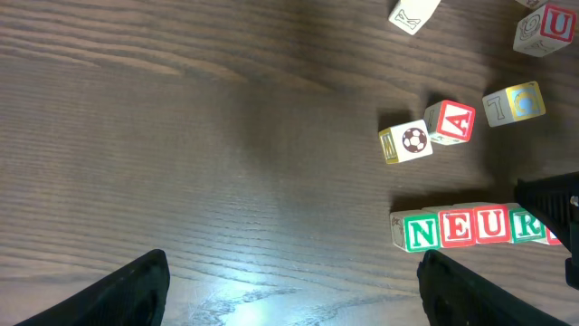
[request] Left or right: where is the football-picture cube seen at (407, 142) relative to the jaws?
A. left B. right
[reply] B. right
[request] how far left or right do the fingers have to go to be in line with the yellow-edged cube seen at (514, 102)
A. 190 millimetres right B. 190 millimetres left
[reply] A. 190 millimetres right
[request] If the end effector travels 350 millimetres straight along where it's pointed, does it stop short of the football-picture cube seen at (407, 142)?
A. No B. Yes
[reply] A. No
